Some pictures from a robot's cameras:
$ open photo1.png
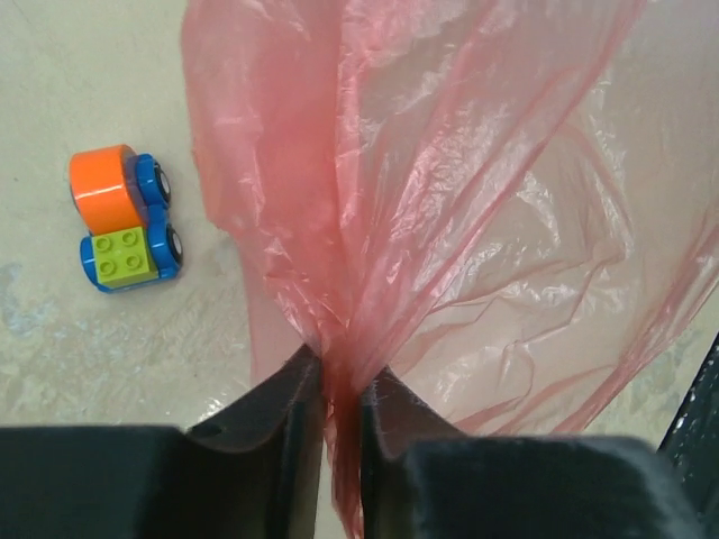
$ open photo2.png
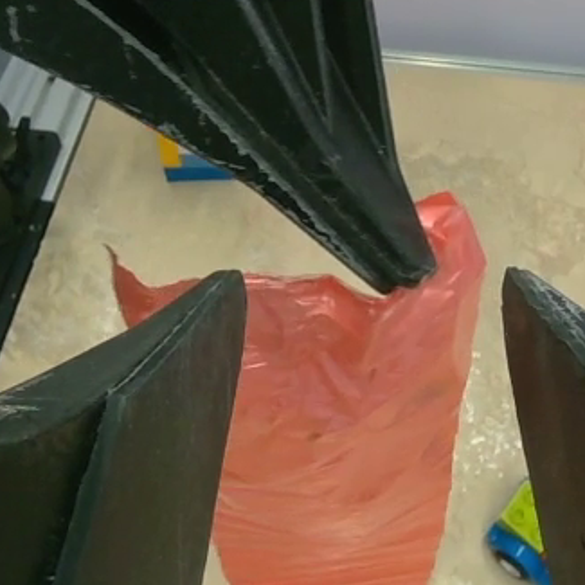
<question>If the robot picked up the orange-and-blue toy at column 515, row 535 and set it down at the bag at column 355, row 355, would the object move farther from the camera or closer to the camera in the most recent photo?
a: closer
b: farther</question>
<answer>a: closer</answer>
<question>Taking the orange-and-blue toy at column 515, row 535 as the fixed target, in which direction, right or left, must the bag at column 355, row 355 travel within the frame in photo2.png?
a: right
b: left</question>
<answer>a: right</answer>
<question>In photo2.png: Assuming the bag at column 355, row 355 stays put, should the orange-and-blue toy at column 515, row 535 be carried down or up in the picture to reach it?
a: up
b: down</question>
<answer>a: up</answer>
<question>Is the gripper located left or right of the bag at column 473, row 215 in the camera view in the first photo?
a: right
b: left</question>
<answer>b: left</answer>
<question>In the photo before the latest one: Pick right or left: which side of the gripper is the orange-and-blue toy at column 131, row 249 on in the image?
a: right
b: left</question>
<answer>b: left</answer>
